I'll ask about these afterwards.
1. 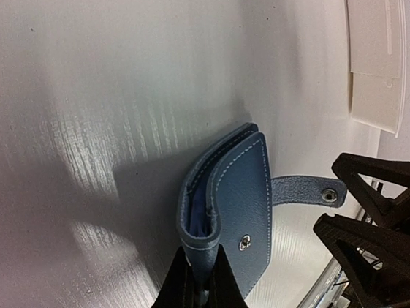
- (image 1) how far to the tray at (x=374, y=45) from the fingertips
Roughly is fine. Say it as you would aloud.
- Two hundred fifty-five millimetres
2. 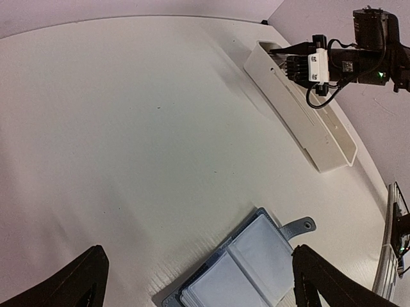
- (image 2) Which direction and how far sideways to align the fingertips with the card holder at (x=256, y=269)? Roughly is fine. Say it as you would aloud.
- Right: sixty millimetres
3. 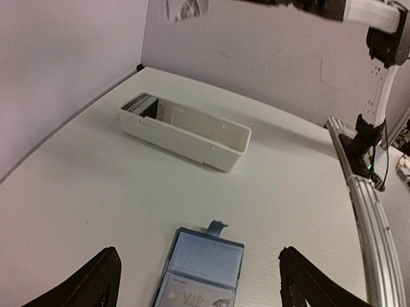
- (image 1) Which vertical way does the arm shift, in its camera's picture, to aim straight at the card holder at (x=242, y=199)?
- Up
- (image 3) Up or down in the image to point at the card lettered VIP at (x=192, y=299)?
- Down
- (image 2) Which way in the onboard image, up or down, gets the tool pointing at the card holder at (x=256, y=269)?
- Down
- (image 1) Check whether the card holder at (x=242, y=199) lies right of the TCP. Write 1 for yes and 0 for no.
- 1
